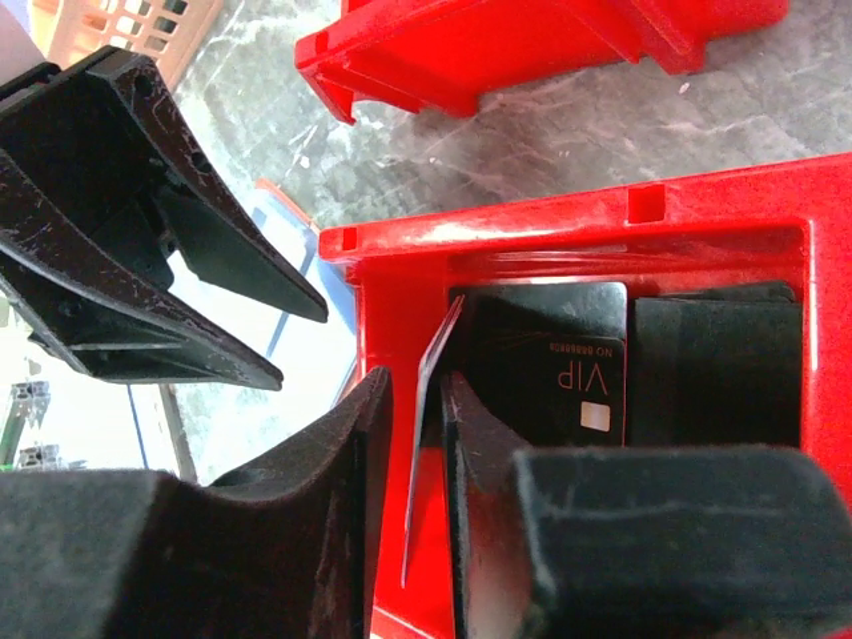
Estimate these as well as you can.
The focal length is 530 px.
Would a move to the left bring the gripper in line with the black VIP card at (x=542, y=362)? no
